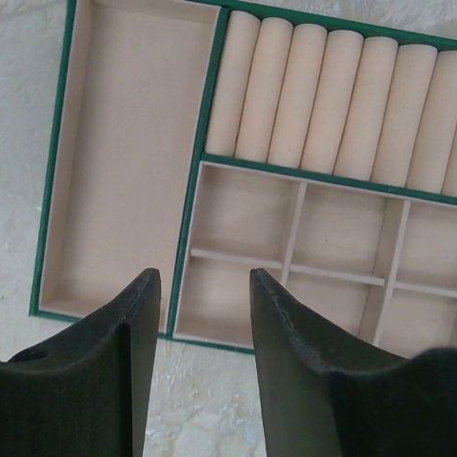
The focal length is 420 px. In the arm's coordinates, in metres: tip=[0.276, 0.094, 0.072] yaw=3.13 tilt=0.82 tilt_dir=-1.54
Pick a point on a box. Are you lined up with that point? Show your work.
Box: pixel (387, 254)
Going straight down, the gripper lands at: (209, 259)
Error right in the image ≈ 0.086 m
Error up in the image ≈ 0.001 m
Image right, in the arm's axes = (cos(yaw), sin(yaw)) = (cos(3.13), sin(3.13)) = (-1.000, 0.012)
Image up, in the arm's axes = (-sin(yaw), cos(yaw)) = (-0.012, -1.000)
Move = error right * image right + error up * image up = 0.086 * (-1.000, 0.012) + 0.001 * (-0.012, -1.000) = (-0.086, 0.000) m
Target = tip + move = (0.276, 0.094) + (-0.086, 0.000) = (0.190, 0.094) m
Length of the move = sqrt((-0.086)^2 + 0.000^2) = 0.086 m
Lined up (within 0.02 m)? 0.086 >= 0.02, so no
